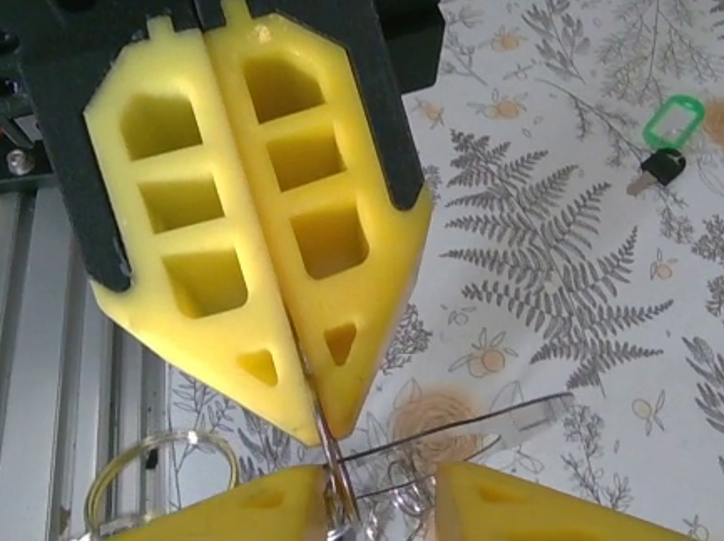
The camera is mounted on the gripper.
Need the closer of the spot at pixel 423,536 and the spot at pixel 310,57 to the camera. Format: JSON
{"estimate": "spot at pixel 310,57"}

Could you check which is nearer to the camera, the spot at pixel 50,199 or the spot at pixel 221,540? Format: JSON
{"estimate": "spot at pixel 221,540"}

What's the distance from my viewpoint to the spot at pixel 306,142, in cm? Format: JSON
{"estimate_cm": 9.7}

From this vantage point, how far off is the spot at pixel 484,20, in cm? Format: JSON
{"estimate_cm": 41.1}

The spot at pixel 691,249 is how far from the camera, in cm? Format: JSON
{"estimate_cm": 32.2}

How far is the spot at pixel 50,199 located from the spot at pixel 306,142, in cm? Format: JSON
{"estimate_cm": 29.3}

